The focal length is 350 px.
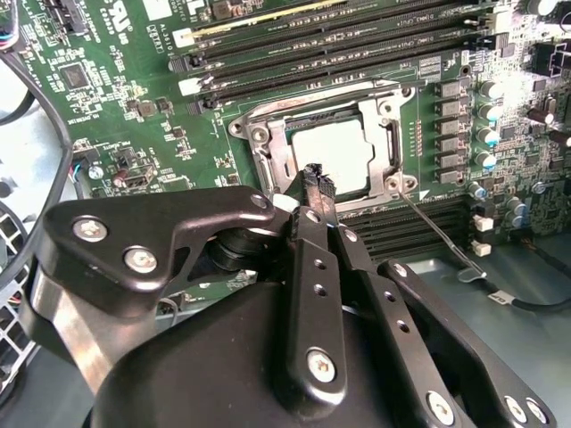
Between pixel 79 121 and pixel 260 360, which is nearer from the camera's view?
pixel 260 360

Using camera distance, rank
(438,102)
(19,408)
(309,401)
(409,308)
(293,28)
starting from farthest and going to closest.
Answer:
(19,408), (438,102), (293,28), (409,308), (309,401)

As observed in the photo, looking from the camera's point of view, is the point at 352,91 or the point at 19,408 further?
the point at 19,408

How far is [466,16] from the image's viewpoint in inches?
6.67

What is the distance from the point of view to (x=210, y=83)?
0.576 feet

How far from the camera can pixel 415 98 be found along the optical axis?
0.628 ft

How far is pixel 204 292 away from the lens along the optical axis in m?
0.255

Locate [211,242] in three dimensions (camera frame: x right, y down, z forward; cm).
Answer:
(-2.2, 0.9, 10.8)

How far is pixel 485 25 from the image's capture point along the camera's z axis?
0.533 ft

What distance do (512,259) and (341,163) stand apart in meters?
0.137

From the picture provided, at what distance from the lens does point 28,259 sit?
159mm

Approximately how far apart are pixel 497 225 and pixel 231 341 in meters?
0.225

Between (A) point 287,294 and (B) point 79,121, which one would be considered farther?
(B) point 79,121

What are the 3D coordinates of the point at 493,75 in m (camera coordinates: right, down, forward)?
(0.112, -0.073, 0.187)

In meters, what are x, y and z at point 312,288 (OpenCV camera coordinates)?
(0.007, 0.018, 0.084)

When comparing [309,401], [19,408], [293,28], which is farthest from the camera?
[19,408]

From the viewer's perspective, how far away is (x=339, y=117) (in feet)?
0.626

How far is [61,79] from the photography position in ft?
0.590

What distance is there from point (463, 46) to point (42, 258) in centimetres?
19.8

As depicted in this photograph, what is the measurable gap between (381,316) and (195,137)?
15.0 centimetres

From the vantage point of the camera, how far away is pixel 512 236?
0.240 m

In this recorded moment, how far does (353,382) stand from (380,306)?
0.023m

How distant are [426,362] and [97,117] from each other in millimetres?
194
